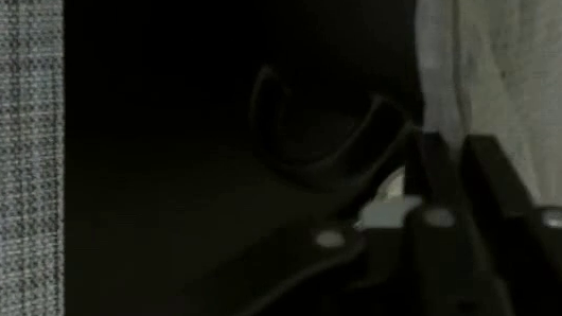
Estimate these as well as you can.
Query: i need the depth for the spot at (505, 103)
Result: 0.169 meters
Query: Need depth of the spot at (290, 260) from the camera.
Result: 0.115 meters
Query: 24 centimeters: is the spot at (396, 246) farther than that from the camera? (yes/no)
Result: No
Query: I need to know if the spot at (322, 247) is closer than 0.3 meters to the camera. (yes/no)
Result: Yes
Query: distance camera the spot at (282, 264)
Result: 0.113 meters
